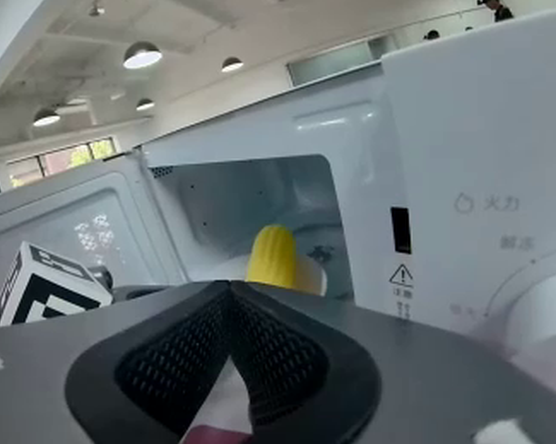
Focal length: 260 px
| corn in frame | True |
